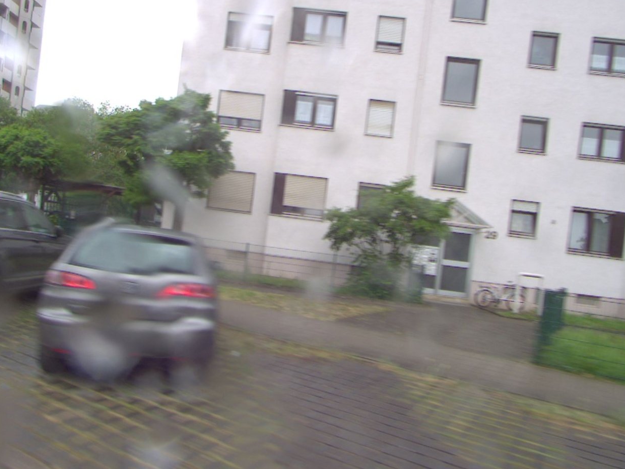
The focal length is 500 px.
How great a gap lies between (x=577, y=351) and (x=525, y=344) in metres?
1.20

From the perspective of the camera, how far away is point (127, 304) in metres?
4.29

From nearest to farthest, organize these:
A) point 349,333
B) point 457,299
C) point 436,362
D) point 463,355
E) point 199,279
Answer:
point 199,279 < point 436,362 < point 463,355 < point 349,333 < point 457,299

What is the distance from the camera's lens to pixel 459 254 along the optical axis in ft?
56.4

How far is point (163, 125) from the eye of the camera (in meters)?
14.0

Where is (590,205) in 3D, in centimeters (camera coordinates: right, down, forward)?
(921, -90, 1721)

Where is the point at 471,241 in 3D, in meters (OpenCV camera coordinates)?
(5.33, 0.21, 17.17)

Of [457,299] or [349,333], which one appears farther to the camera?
[457,299]

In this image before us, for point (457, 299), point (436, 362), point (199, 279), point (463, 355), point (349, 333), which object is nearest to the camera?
point (199, 279)

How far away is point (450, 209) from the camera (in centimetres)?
1411

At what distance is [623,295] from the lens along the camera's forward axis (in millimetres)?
17953

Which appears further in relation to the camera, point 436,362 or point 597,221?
point 597,221

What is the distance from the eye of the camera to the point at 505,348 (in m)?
8.83

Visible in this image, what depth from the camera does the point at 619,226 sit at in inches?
678

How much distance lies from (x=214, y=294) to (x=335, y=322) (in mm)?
4975

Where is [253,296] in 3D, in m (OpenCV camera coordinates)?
(-1.38, 1.40, 11.55)

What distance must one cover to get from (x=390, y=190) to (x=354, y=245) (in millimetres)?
1910

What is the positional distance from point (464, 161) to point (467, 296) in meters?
5.45

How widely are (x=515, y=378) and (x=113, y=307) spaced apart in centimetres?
505

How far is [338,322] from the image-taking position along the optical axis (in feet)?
30.6

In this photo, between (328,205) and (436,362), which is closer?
(436,362)

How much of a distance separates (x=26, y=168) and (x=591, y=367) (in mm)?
19359

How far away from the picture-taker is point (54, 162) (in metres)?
17.1
